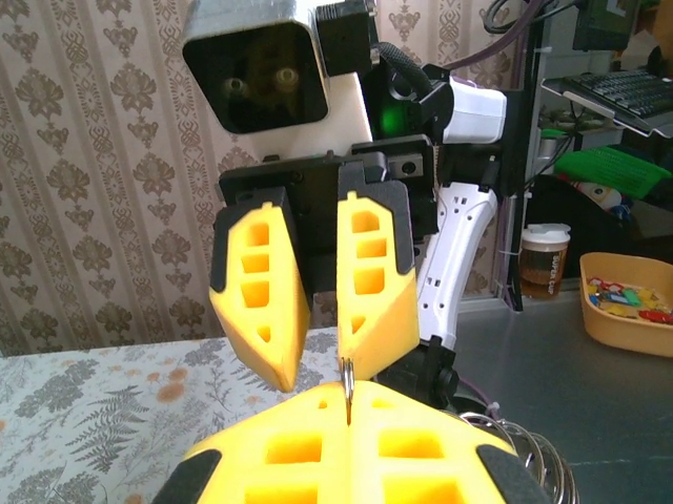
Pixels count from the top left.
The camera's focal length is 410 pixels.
**Pixel (563, 453) or pixel (143, 313): which one is nearer the camera? Answer in a sentence.**
From the camera's viewpoint, the closer of pixel (563, 453) and pixel (143, 313) is pixel (563, 453).

**Could you estimate how far pixel (452, 307) is from the camera? Answer in a sentence.**
Pixel (452, 307) lies at roughly 465 mm from the camera.

**Range to pixel (33, 60)? Answer in a sentence.**
Pixel (33, 60) sits 601 mm from the camera.

